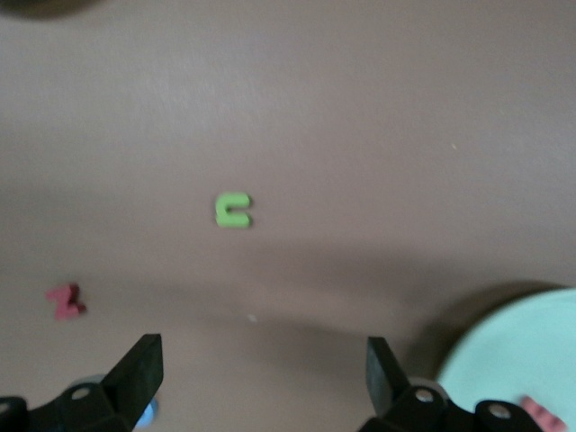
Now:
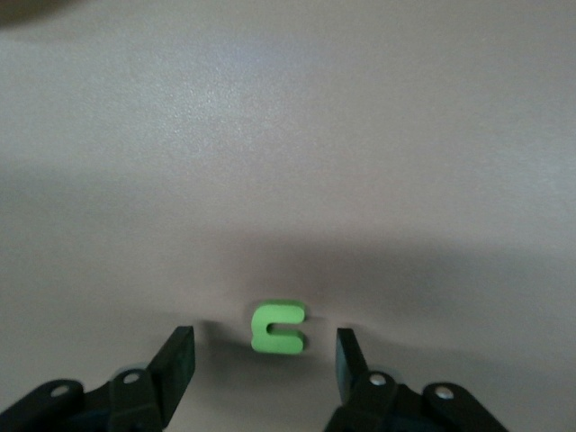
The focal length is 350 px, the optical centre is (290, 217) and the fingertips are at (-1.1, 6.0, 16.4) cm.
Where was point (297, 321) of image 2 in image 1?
[244, 204]
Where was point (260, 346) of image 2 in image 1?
[221, 220]
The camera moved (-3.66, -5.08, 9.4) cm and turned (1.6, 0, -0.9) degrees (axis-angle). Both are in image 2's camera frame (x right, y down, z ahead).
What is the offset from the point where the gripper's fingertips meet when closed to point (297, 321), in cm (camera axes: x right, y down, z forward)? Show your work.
Match in image 1: (244, 204)
Lens distortion: small
Corrected for the turn = (244, 204) rotated by (-1.6, 0, 0.9) degrees = (244, 213)
Parallax in y = 213 − 321 = -108 px
Pixels from centre = 213 − 217 = -4 px
Depth = (focal length × move down − pixels from centre × move ahead) ÷ parallax = (350 × (-5.08) − (-4) × 9.4) ÷ (-108) = (-1778 − (-37.6)) ÷ (-108) = -1740.4 ÷ (-108) = 16.1 cm
Right of the camera = (x − centre x) × depth ÷ focal length = (297 − 290) × 16.1 ÷ 350 = 0.3 cm
Down from the camera = (y − centre y) × depth ÷ focal length = (321 − 217) × 16.1 ÷ 350 = 4.8 cm
Offset = (right, down, depth) − fingertips = (0.3, 4.8, 16.1) − (-1.1, 6.0, 16.4) = (1.4, -1.2, -0.3) cm
Would the fingertips close on that exact spot? maybe
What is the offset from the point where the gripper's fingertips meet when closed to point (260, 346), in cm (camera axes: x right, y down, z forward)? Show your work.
Match in image 1: (221, 220)
Lens distortion: small
Corrected for the turn = (221, 220) rotated by (-1.6, 0, 0.9) degrees = (221, 229)
Parallax in y = 229 − 346 = -117 px
Pixels from centre = 229 − 217 = 12 px
Depth = (focal length × move down − pixels from centre × move ahead) ÷ parallax = (350 × (-5.08) − 12 × 9.4) ÷ (-117) = (-1778 − 112.8) ÷ (-117) = -1890.8 ÷ (-117) = 16.2 cm
Right of the camera = (x − centre x) × depth ÷ focal length = (260 − 290) × 16.2 ÷ 350 = -1.4 cm
Down from the camera = (y − centre y) × depth ÷ focal length = (346 − 217) × 16.2 ÷ 350 = 6.0 cm
Offset = (right, down, depth) − fingertips = (-1.4, 6.0, 16.2) − (-1.1, 6.0, 16.4) = (-0.3, 0.0, -0.2) cm
Would the fingertips close on that exact spot? yes
